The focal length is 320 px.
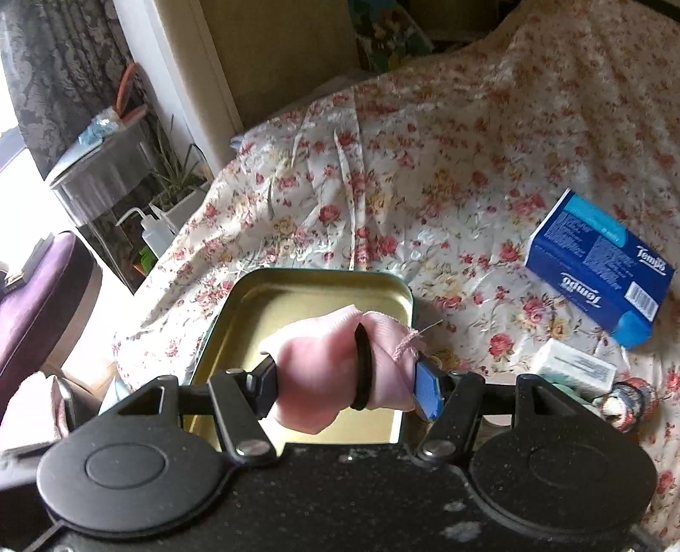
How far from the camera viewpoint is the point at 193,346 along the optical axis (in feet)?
1.108

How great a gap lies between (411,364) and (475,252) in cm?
25.2

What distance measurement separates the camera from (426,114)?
0.391 m

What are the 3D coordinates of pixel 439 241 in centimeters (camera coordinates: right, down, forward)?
(10.5, -4.5, 35.3)

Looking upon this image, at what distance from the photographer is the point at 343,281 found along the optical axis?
0.334 meters

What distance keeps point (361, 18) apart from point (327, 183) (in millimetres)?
552

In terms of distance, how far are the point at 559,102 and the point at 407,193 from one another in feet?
1.311

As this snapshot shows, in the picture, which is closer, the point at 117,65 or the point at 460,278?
the point at 460,278

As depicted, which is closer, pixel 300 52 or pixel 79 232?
pixel 300 52

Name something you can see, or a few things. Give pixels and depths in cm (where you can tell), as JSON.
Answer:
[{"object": "blue Tempo tissue box", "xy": [603, 263], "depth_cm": 22.4}, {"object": "black elastic band", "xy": [364, 364]}, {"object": "patterned tape roll", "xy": [628, 399]}, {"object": "small white packet", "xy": [573, 364], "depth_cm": 20.6}]

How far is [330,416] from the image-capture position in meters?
0.122

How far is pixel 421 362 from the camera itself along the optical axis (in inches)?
4.56

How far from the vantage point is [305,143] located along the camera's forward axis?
375 mm

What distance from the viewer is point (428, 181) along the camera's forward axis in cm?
36.4

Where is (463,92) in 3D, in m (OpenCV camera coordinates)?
(0.198, -0.324, 0.450)

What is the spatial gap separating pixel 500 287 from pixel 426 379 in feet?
0.786

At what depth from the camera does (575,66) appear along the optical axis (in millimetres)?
431

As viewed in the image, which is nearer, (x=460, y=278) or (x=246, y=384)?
(x=246, y=384)
